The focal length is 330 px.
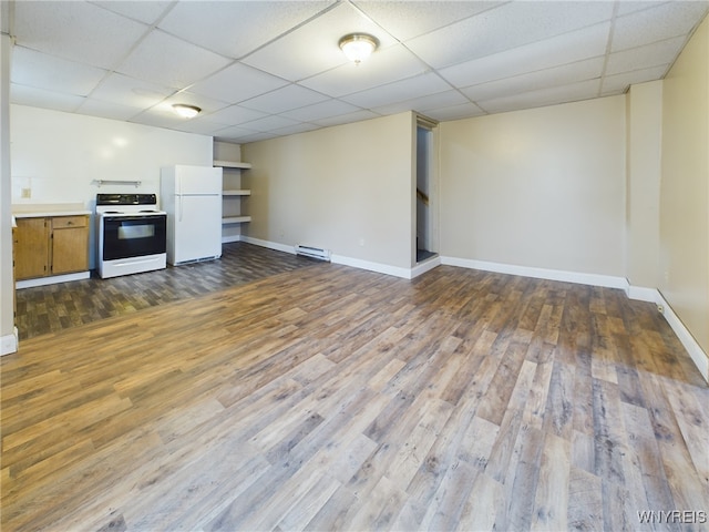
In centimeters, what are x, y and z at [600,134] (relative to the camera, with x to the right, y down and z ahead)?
(311, -165, 415)

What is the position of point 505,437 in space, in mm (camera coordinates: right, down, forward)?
(776, 879, 1692)

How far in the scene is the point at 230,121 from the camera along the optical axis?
5.31 m

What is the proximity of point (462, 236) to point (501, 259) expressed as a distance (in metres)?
0.71

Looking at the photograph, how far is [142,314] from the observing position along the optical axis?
341 centimetres

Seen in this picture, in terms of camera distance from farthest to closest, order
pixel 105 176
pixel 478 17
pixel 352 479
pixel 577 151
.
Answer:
pixel 105 176, pixel 577 151, pixel 478 17, pixel 352 479

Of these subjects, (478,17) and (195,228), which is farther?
(195,228)

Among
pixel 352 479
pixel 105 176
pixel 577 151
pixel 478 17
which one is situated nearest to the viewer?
pixel 352 479

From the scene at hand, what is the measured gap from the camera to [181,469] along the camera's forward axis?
149 centimetres

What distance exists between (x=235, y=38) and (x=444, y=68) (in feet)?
6.14

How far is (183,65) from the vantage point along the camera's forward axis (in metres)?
3.07

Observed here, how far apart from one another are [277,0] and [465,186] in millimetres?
3985

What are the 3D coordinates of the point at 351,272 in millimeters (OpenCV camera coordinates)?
(-45, 98, 5305)

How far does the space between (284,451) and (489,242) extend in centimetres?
457

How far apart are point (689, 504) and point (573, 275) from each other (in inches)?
147

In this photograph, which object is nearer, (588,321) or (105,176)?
(588,321)

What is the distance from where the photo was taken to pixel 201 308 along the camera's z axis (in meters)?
3.59

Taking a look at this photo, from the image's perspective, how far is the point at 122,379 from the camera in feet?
7.27

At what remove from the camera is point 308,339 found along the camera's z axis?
285 centimetres

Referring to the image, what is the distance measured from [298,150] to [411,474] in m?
6.08

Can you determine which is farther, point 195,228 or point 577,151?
point 195,228

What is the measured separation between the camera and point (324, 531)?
121cm

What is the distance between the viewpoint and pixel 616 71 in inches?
127
